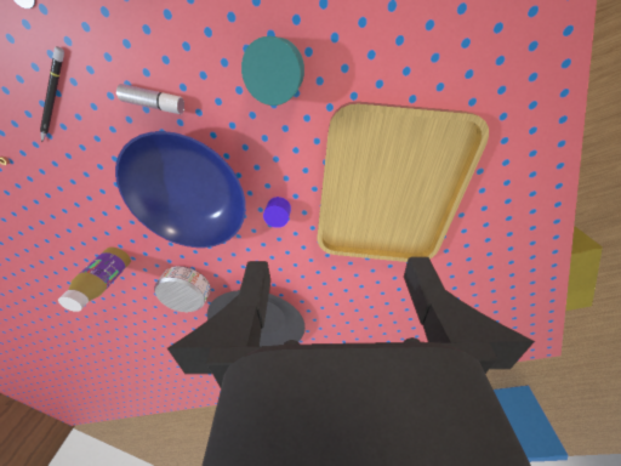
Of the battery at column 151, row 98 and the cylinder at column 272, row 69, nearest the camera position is the cylinder.
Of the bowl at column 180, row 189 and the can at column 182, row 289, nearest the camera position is the bowl.
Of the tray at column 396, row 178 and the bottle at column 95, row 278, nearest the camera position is the tray.
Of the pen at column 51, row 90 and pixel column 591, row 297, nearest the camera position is the pen at column 51, row 90.
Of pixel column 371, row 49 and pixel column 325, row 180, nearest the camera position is pixel column 371, row 49.
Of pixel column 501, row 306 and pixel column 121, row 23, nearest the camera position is pixel column 121, row 23.
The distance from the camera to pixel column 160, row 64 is 0.29 meters.
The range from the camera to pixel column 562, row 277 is 0.41 meters.
